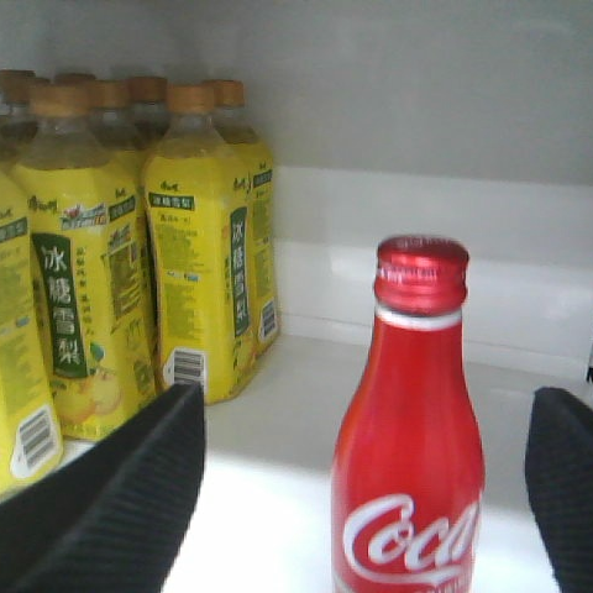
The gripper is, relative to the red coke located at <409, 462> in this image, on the left.
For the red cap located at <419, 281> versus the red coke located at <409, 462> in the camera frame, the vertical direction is up.
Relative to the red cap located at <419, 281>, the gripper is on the left.
